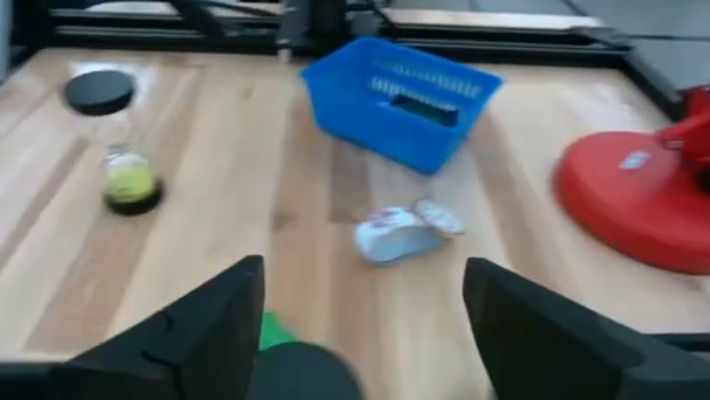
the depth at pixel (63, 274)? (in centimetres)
28.6cm.

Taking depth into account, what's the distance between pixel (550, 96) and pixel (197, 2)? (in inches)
16.7in.

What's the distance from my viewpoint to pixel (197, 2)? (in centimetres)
51.5cm.

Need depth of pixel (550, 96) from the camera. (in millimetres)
518mm.

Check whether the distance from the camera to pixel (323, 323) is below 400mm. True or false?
True.

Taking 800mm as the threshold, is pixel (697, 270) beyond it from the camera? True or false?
False.

